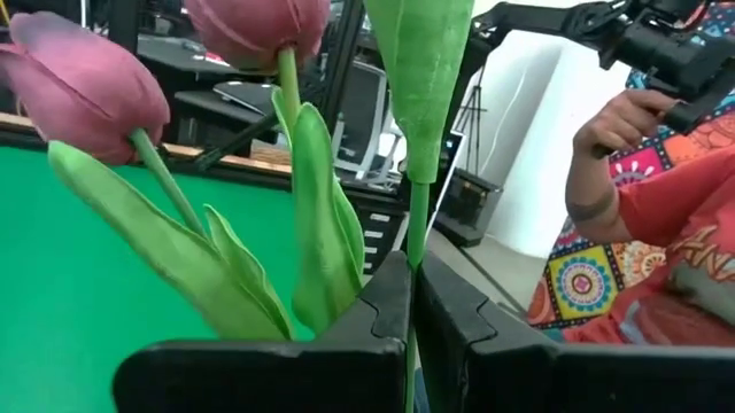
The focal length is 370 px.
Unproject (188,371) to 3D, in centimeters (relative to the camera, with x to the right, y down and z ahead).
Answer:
(-1.7, 1.5, 3.5)

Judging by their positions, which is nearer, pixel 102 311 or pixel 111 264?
pixel 102 311

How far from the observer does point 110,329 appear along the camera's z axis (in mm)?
342

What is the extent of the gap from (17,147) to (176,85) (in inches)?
19.53

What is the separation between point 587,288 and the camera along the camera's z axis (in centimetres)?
132.7

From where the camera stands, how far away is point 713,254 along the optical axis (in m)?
0.487

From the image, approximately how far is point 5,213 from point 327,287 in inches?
21.52

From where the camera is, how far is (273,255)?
21.99 inches

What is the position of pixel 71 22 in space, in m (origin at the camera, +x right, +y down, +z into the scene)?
(-0.085, -0.053, 0.105)

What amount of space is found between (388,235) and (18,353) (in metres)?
0.673

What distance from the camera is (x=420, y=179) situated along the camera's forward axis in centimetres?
10.0

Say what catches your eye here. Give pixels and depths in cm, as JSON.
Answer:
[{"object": "leaf", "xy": [419, 69], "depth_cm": 9.4}]

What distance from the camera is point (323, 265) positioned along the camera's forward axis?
0.322 ft

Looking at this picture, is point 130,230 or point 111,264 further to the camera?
point 111,264

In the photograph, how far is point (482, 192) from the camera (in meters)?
2.552

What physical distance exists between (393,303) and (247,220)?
0.591m

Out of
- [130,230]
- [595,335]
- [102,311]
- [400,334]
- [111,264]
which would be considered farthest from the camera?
[595,335]

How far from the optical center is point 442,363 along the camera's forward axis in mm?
70
